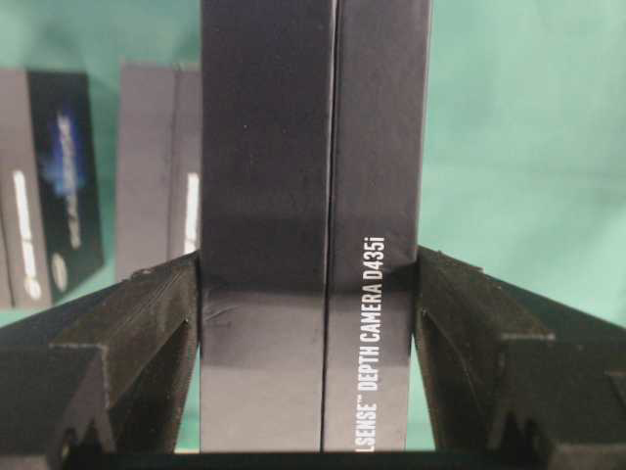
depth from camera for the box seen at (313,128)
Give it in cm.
Looks like 13.6cm.
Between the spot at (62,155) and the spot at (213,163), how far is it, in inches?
Around 11.5in, point to point.
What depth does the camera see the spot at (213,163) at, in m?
Depth: 0.138m.
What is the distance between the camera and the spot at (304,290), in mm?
I'd estimate 143mm.
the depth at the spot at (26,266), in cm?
37.4cm, roughly.
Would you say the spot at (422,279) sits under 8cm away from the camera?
nope
